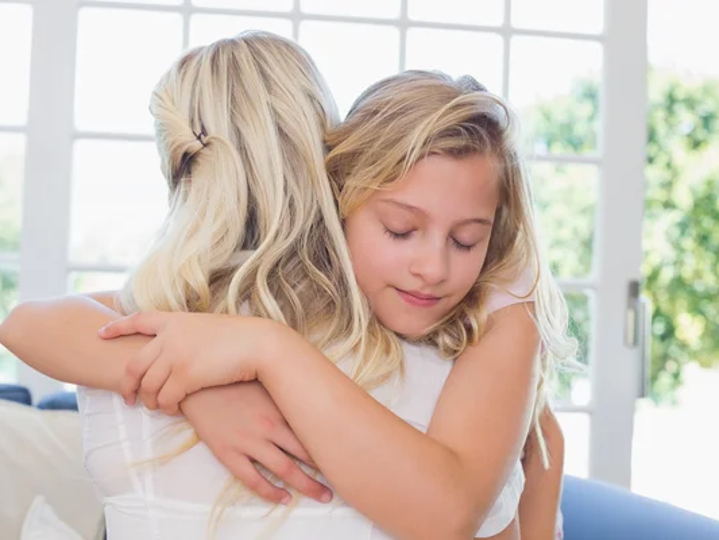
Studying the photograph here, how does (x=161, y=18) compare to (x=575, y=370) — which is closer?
(x=575, y=370)

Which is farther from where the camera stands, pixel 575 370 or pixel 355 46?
pixel 355 46

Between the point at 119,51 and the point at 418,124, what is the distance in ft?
5.85

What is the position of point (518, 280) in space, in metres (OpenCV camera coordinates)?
(0.20, 0.01, 1.35)

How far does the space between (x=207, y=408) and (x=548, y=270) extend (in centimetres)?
51

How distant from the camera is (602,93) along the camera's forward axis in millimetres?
2912

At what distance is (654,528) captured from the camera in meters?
1.63

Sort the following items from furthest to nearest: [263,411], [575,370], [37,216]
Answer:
1. [37,216]
2. [575,370]
3. [263,411]

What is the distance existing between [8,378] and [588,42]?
186 cm

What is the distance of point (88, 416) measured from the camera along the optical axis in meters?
1.21

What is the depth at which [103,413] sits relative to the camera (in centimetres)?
120

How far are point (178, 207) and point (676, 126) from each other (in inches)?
292

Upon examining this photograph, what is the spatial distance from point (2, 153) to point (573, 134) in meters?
1.61

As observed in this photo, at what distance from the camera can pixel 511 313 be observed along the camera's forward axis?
4.21ft

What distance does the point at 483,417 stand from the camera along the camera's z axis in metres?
1.15

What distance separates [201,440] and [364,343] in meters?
0.21

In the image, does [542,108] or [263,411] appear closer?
[263,411]

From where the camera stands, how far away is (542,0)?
2.95 meters

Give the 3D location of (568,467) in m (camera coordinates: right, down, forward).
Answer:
(0.59, 0.56, 2.97)

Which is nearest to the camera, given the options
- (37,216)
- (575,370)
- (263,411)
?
(263,411)

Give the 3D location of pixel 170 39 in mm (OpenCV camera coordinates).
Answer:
(-501, -610, 2794)

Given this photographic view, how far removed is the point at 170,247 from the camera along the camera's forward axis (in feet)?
3.95

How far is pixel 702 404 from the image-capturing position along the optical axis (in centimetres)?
791
